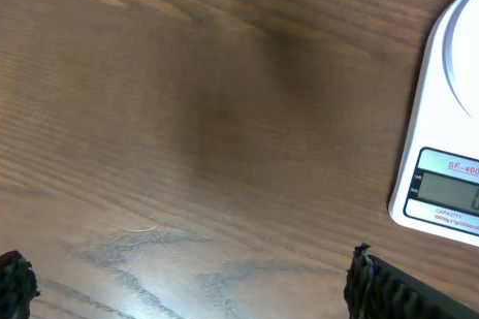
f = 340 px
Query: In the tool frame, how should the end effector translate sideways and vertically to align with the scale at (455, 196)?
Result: 198 millimeters to the right, 64 millimeters down
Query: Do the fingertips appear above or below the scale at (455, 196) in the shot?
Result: below
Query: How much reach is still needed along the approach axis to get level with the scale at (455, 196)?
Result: 140 millimeters
